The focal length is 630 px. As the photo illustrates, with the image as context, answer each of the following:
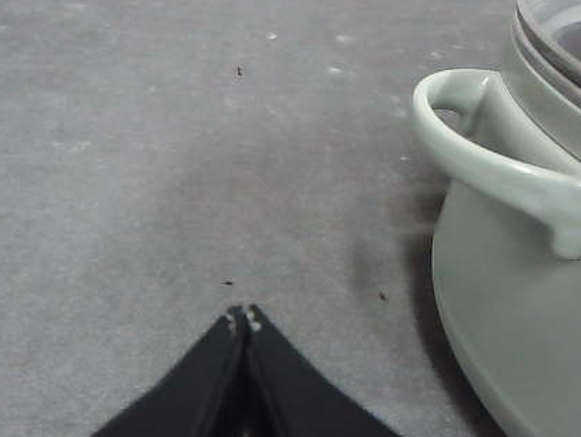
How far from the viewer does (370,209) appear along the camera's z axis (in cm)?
36.7

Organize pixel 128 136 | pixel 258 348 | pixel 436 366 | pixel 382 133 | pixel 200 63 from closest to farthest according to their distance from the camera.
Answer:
pixel 258 348
pixel 436 366
pixel 128 136
pixel 382 133
pixel 200 63

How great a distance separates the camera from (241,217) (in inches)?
13.72

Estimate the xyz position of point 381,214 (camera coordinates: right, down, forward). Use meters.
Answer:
(0.051, -0.002, 0.364)

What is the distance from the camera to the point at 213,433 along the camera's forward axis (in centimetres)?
8.9

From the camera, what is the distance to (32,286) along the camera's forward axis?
11.42 inches

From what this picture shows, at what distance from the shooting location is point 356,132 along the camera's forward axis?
43.8 cm

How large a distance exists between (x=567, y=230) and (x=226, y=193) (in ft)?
0.724

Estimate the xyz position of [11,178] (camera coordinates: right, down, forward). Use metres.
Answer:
(-0.160, -0.023, 0.356)

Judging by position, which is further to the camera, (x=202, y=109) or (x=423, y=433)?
(x=202, y=109)

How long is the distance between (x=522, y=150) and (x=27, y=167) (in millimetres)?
284

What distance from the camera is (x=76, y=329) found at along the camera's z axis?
27.2 cm

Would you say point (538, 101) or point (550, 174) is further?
point (538, 101)

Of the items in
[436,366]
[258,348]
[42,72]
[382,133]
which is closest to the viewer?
[258,348]

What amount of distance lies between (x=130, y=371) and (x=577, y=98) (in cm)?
18.9

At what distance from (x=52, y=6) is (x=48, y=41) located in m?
0.087

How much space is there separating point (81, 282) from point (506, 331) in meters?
0.187

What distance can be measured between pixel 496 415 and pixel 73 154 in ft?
0.915

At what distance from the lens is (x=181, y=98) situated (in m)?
0.456

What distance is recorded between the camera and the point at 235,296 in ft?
0.983

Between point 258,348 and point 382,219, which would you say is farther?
point 382,219

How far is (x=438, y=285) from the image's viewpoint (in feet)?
0.857

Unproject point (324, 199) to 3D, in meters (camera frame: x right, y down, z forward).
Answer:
(0.019, -0.011, 0.370)
